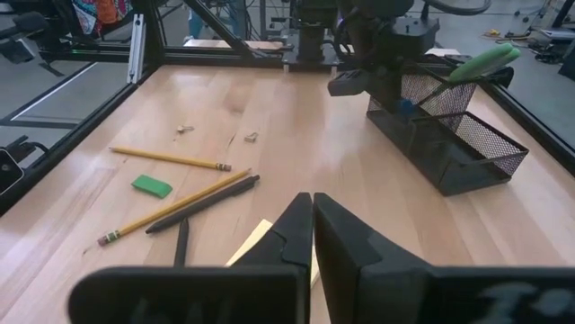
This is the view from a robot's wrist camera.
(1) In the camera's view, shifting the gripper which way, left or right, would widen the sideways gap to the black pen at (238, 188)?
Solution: right
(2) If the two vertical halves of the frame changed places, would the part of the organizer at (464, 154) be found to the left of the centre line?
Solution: yes
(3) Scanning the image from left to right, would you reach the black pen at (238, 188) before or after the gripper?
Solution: before
